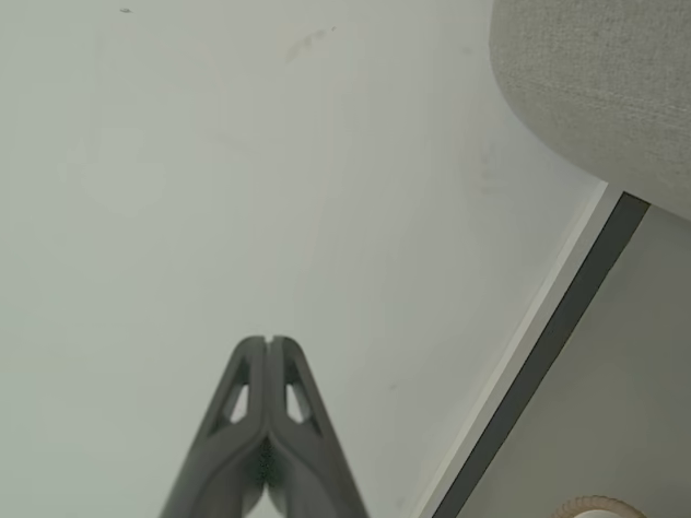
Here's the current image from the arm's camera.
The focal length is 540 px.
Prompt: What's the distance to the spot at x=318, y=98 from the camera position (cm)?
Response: approx. 54.8 cm

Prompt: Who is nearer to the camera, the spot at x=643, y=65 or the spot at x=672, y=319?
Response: the spot at x=643, y=65

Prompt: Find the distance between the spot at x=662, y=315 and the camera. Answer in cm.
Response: approx. 62.1 cm

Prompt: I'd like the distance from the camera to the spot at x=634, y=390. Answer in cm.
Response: approx. 62.1 cm

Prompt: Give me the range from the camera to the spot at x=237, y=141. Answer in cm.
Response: approx. 54.5 cm

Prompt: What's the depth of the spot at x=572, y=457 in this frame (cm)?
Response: approx. 66.8 cm

